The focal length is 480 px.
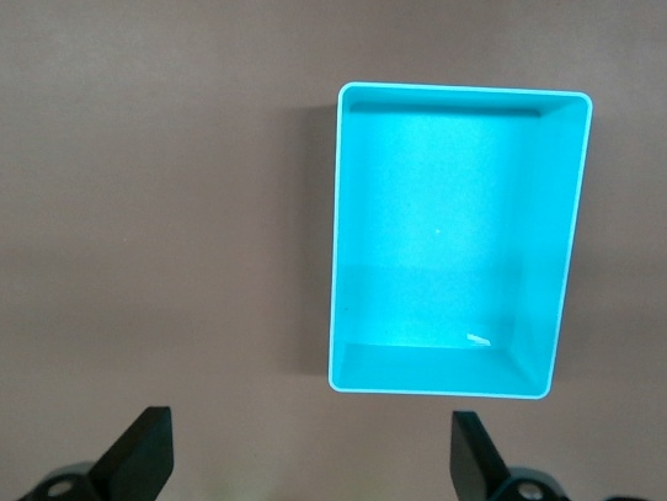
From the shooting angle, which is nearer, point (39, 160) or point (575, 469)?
point (39, 160)

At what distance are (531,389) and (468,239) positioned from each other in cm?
18.7

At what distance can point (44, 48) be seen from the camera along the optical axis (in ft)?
1.822

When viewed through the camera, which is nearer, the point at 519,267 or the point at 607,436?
the point at 519,267

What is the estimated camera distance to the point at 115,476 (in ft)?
0.379

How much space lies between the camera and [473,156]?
563 mm

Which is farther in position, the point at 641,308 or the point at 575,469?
the point at 575,469

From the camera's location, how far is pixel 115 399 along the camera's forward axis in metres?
0.653

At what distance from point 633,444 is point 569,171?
1.365 feet

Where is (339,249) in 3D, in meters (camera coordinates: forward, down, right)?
(0.593, -0.002, 0.007)

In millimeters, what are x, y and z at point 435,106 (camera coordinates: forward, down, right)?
(550, -168, 119)

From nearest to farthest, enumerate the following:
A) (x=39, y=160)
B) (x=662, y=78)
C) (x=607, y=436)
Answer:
(x=662, y=78), (x=39, y=160), (x=607, y=436)

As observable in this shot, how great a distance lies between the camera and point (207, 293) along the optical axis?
24.19 inches

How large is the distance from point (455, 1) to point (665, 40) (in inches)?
9.62

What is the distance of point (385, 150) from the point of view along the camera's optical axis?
22.26 inches

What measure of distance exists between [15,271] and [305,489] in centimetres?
48.5

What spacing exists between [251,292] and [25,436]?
388 millimetres

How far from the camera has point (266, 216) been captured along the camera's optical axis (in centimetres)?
58.9

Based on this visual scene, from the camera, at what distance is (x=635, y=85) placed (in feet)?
1.764

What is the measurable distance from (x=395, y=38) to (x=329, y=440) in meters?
0.521

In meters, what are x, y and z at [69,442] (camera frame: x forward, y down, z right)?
(0.670, 0.267, -0.367)

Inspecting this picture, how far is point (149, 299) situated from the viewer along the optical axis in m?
0.619

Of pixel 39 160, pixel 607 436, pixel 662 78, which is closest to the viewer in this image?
pixel 662 78
